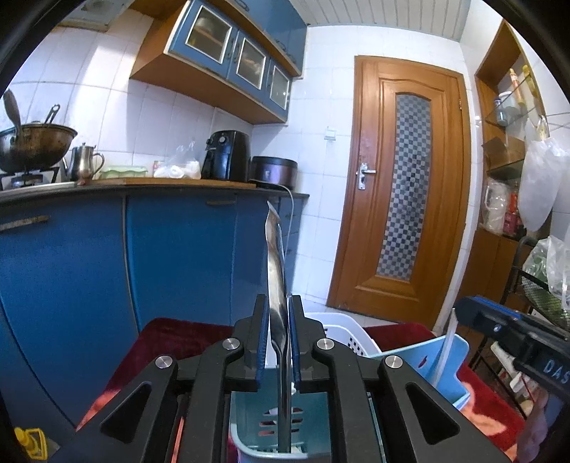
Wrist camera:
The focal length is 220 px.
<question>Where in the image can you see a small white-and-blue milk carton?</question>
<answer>I can't find the small white-and-blue milk carton in this picture.</answer>
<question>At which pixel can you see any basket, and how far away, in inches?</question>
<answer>(417, 360), 5.5 in</answer>
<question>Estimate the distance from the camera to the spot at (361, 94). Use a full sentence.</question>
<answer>As far as I can tell, the spot at (361, 94) is 46.9 in from the camera.</answer>
